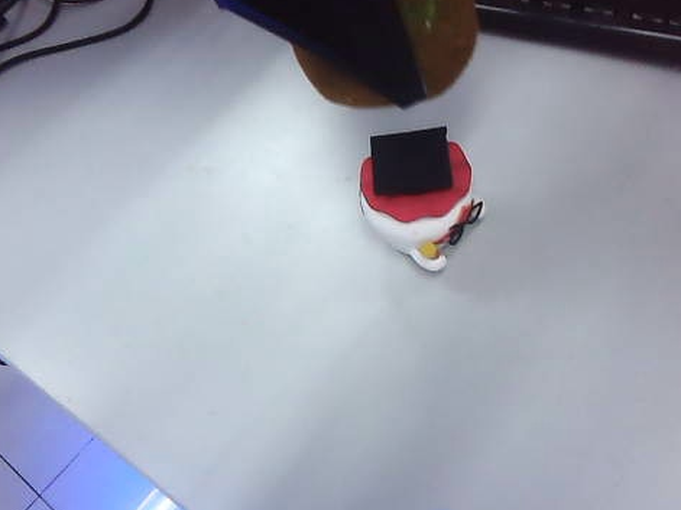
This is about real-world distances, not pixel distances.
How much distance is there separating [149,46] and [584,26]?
0.287 meters

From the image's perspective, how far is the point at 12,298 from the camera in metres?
0.359

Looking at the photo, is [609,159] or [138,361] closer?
[138,361]

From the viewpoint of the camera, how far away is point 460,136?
1.239 feet

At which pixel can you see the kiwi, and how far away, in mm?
(444, 19), 242 mm

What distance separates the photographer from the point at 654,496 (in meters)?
0.258

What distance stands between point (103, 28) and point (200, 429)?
0.332 m

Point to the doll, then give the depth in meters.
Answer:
(415, 201), 0.298 meters

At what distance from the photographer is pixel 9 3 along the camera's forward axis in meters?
0.520

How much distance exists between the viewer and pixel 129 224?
37.7cm

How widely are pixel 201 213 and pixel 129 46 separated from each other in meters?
0.174

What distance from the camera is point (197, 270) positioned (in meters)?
0.351

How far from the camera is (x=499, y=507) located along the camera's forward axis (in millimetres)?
263

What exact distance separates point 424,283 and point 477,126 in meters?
0.109

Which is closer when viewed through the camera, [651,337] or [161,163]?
[651,337]

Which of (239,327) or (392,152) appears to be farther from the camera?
(239,327)

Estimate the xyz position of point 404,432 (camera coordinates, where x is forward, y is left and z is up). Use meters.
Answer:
(0.285, -0.028, -0.078)

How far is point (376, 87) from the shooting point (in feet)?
0.803

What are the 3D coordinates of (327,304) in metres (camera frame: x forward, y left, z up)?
(0.328, 0.007, -0.025)
